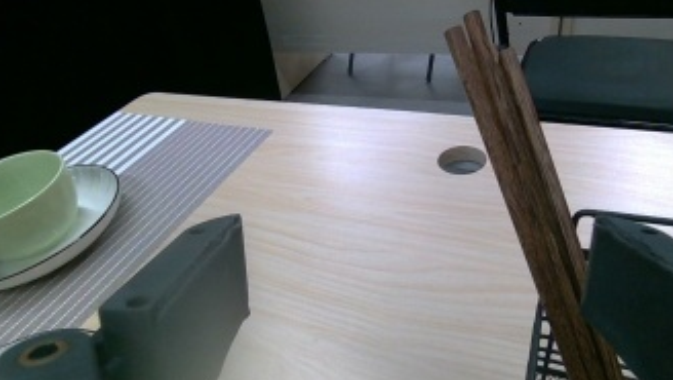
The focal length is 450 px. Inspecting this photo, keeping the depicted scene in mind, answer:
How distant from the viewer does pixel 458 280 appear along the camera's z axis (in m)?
0.34

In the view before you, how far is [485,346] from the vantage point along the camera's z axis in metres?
0.29

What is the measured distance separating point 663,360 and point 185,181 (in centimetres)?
51.3

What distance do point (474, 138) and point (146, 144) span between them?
0.42 metres

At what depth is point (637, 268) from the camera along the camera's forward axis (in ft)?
0.25

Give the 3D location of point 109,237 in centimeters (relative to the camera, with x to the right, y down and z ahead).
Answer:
(-23.0, 4.9, 47.4)

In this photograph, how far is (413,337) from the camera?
1.008 feet

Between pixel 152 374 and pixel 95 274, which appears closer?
pixel 152 374

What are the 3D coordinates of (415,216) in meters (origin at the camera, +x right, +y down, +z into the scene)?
(0.073, 0.025, 0.402)

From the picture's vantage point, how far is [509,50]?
183 millimetres

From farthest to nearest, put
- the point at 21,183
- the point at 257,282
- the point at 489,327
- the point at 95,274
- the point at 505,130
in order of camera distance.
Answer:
1. the point at 21,183
2. the point at 95,274
3. the point at 257,282
4. the point at 489,327
5. the point at 505,130

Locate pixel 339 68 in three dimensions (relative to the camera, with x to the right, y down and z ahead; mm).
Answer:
(23, -614, 2304)

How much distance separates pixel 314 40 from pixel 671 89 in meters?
1.32

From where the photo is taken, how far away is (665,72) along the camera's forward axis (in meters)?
0.91

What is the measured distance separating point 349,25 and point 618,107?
1.12 metres

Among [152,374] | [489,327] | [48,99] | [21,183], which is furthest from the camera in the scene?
[48,99]

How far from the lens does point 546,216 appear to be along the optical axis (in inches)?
6.62

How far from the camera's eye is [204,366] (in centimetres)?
7.9

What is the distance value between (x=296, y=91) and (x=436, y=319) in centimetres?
197.9

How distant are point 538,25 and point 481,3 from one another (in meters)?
0.20

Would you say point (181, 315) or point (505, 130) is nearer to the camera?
point (181, 315)

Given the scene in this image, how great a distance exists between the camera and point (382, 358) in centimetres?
30.1
